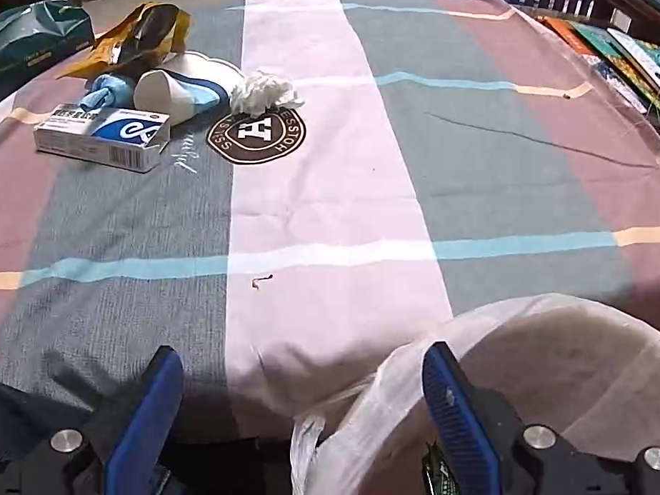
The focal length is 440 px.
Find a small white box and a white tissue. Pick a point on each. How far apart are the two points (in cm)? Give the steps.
Small white box: pixel (123, 138), depth ≈ 32.2 cm
White tissue: pixel (266, 90), depth ≈ 35.4 cm
Gap in the image plane ≈ 12.0 cm
Depth gap = 35.4 − 32.2 = 3.2 cm
Total distance = √(gap in the image plane² + depth gap²) = √(12.0² + 3.2²) = 12.4 cm
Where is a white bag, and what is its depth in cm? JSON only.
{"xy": [580, 367], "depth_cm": 24.4}
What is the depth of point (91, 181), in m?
0.32
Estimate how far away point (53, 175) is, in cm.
32.9
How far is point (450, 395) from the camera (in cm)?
9.3
